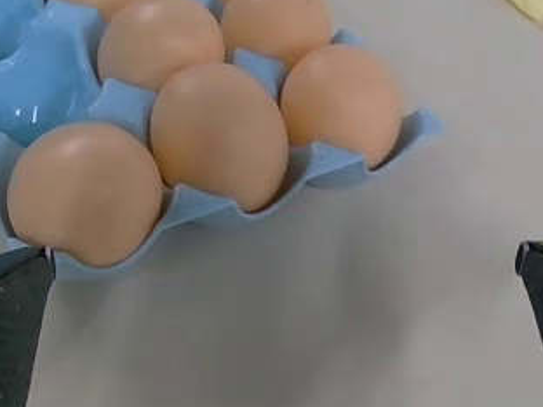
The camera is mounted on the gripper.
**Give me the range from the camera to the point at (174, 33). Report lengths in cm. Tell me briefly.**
20.7 centimeters, roughly.

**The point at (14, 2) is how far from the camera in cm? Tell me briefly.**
Around 23.8 centimeters.

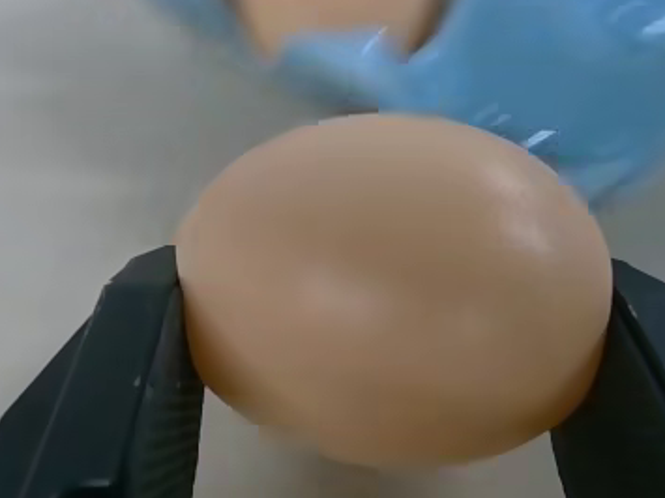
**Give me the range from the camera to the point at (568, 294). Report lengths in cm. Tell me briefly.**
7.5 centimeters, roughly.

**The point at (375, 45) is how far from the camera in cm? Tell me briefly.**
Around 12.1 centimeters.

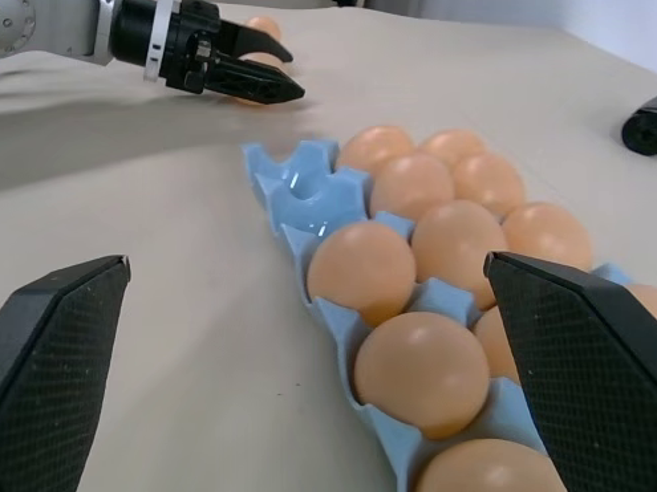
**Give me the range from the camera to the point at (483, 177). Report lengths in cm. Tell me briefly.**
29.6 centimeters, roughly.

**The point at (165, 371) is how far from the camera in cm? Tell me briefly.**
Around 20.8 centimeters.

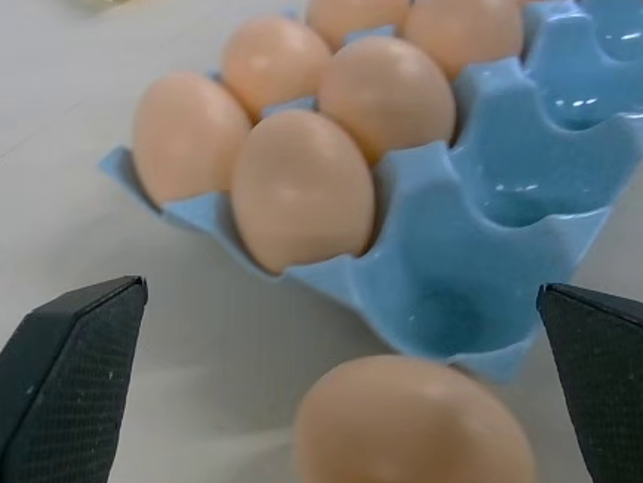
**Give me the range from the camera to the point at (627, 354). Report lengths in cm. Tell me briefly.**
7.7 centimeters, roughly.

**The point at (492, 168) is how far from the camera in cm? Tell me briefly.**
Around 18.5 centimeters.

